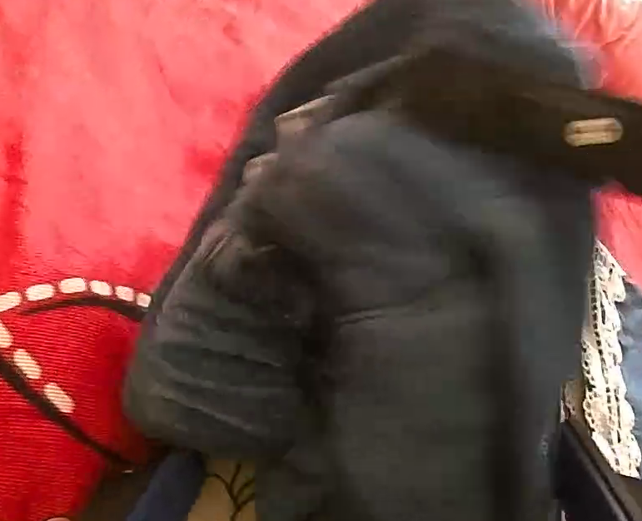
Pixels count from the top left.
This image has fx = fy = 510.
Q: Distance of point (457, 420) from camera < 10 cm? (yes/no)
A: yes
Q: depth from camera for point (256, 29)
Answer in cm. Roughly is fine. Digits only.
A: 23
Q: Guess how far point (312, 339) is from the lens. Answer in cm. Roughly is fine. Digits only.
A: 9
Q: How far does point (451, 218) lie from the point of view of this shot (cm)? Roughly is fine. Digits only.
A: 8
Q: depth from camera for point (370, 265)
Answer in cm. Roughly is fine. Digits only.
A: 8
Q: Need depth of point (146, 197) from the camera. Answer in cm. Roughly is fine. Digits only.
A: 14
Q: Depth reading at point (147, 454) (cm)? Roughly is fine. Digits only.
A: 10
